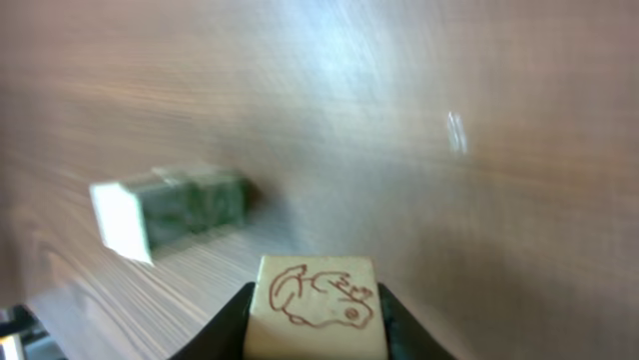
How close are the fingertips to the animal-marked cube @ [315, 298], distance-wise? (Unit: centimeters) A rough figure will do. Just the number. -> 2
